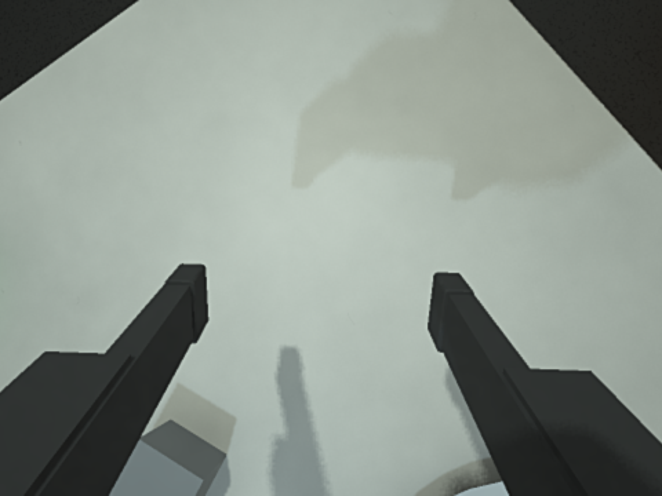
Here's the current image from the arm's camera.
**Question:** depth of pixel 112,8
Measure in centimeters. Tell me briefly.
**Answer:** The distance from the camera to pixel 112,8 is 117.0 cm.

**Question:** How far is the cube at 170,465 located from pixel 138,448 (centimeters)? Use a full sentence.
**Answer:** Measured point to point, the cube at 170,465 and pixel 138,448 are 1.7 cm apart.

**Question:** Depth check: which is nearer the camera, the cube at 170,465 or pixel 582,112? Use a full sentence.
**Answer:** The nearer to the camera, of the cube at 170,465 and pixel 582,112, is the cube at 170,465.

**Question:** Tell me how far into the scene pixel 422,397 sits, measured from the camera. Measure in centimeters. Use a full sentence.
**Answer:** The estimated depth of pixel 422,397 from the camera is 24.2 cm.

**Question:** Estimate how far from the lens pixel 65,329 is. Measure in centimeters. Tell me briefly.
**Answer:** The camera sees pixel 65,329 at a depth of 26.0 cm.

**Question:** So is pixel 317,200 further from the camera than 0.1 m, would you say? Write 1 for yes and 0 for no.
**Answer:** 1

